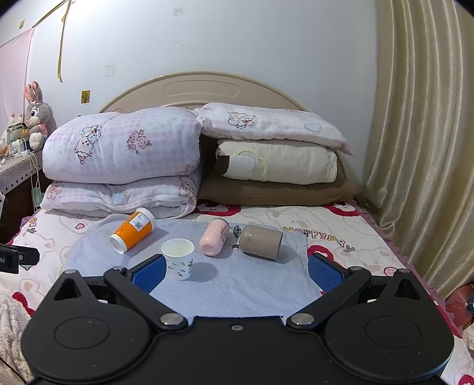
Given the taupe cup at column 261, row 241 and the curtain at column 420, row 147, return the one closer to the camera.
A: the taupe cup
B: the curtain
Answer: A
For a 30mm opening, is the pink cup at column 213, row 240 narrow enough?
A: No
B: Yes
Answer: A
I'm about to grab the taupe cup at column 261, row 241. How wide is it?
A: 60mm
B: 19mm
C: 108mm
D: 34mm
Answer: C
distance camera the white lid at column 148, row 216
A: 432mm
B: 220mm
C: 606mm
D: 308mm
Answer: C
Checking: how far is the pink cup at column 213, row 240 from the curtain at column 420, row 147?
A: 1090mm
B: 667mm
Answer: A
